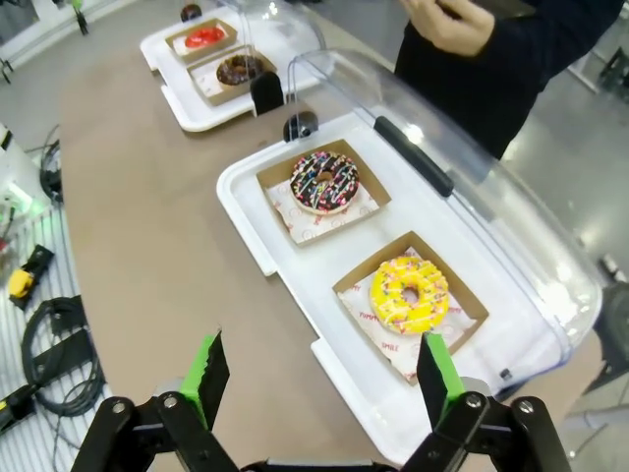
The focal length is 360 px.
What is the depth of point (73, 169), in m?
0.558
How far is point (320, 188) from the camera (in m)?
0.459
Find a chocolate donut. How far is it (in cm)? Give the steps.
Position in the image: (324, 179)
Edges: (290, 182), (358, 182)
Size in the image = 358 - 290 = 68 px
Actual size ≈ 9.0 cm
Distance from the camera = focal length * actual size / size in the image = 360 * 9.0 / 68 = 47.6 cm
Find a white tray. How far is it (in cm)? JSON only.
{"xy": [389, 408], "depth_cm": 35.9}
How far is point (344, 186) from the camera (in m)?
0.459
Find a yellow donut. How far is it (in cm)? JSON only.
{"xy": [400, 274], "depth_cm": 40.1}
